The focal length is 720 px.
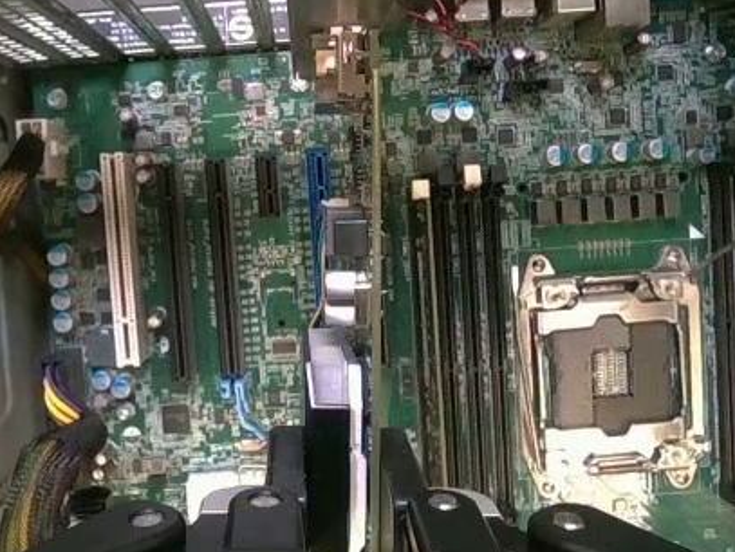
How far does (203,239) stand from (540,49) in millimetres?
156

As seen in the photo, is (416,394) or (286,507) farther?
(416,394)

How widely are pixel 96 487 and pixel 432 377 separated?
0.487 ft

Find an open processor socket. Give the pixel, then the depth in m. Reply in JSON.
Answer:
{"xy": [614, 368], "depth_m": 0.309}

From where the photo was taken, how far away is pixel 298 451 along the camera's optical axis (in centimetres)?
14.6

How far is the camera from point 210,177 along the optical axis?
0.282 meters

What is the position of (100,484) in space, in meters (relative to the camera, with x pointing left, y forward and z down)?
(0.113, 0.295, 0.088)

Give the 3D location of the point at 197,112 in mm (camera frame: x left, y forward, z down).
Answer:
(69, 281, -66)

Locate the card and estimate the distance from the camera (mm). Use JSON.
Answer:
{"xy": [342, 312], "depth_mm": 163}

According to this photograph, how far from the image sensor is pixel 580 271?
30.3 cm

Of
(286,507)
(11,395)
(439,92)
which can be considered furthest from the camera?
(439,92)

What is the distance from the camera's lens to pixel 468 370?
0.302 metres

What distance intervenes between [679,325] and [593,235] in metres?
0.052

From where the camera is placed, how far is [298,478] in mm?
133

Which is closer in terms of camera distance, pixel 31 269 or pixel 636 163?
pixel 31 269

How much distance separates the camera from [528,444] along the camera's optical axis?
30.8cm

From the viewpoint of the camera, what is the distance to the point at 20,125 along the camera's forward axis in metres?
0.254

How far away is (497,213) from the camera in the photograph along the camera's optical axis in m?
0.293

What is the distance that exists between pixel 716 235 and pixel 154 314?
231mm
